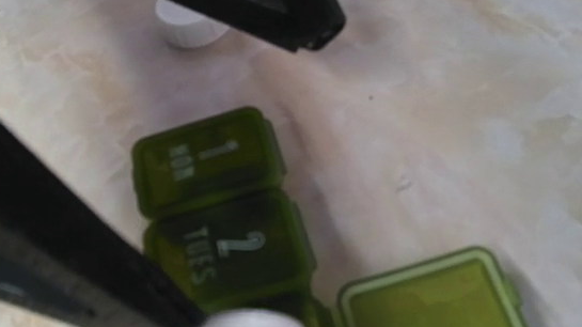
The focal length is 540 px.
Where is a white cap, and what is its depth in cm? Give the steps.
Location: (189, 30)
Opposite edges: (157, 17), (214, 41)
Apparent size = √((214 − 157)² + (41 − 17)²) = 62 px
Real size ≈ 2.4 cm
Distance = focal length × real size ÷ apparent size = 540 × 2.4 ÷ 62 = 20.9 cm
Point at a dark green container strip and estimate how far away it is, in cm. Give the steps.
Location: (215, 159)
Opposite edges: (134, 181), (275, 143)
Apparent size = √((275 − 134)² + (181 − 143)²) = 146 px
Real size ≈ 4.1 cm
Distance = focal length × real size ÷ apparent size = 540 × 4.1 ÷ 146 = 15.2 cm
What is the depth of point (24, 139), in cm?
20.3
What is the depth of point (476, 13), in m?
0.193
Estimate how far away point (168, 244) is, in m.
0.138
